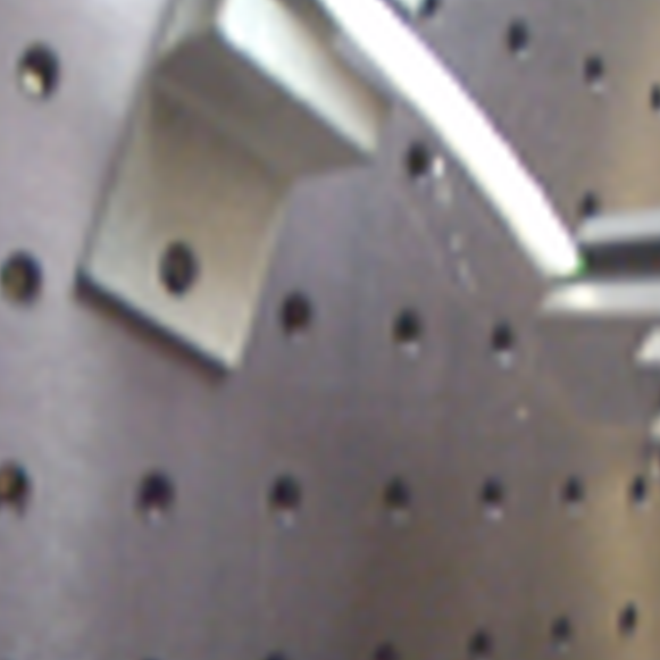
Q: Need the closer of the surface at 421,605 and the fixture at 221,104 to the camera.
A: the fixture at 221,104
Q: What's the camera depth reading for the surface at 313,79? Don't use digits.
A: thirteen centimetres
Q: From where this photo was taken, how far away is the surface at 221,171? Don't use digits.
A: fifteen centimetres
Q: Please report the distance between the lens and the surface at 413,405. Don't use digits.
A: seventeen centimetres
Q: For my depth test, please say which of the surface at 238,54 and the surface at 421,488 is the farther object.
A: the surface at 421,488
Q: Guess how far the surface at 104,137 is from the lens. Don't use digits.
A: fourteen centimetres
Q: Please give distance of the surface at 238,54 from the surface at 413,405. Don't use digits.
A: seven centimetres
